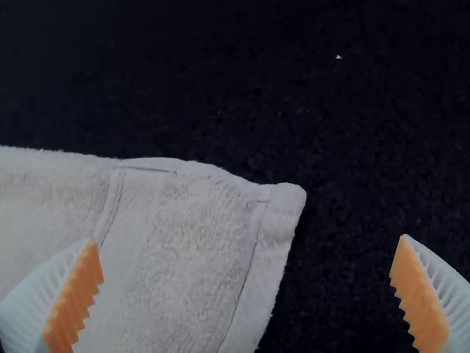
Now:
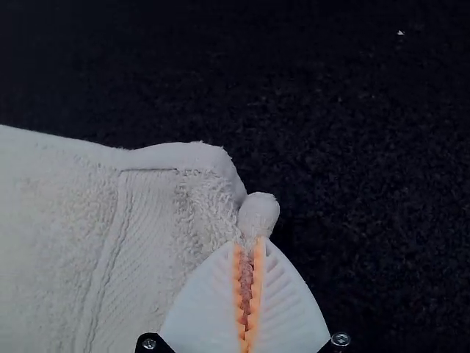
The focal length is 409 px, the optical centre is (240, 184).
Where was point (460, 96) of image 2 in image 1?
[386, 108]
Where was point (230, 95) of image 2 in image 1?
[193, 110]
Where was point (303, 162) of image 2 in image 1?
[247, 163]
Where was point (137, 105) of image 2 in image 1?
[120, 117]
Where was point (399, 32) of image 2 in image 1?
[338, 57]
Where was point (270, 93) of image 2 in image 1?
[224, 108]
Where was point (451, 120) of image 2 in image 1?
[375, 129]
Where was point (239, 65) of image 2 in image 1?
[202, 86]
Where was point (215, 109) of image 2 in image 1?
[181, 121]
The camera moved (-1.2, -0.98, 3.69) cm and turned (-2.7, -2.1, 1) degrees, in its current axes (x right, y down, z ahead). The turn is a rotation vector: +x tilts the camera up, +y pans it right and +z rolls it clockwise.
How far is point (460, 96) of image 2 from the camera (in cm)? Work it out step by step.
Match in image 1: (386, 108)
Lens distortion: too large to triangulate
Depth: about 12.9 cm
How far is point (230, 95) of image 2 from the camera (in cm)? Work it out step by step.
Match in image 1: (193, 110)
Lens distortion: small
With the camera's turn undone = (193, 110) rotated by (2.7, 2.1, -1) degrees = (206, 91)
Shift in x = 206 - 230 = -24 px
Pixels from centre = 206 - 240 = -34 px
Depth = (focal length * move right - pixels from centre * move ahead) / shift = (409 * (-1.2) - (-34) * 3.69) / (-24) = (-490.8 - (-125.46)) / (-24) = -365.34 / (-24) = 15.2 cm
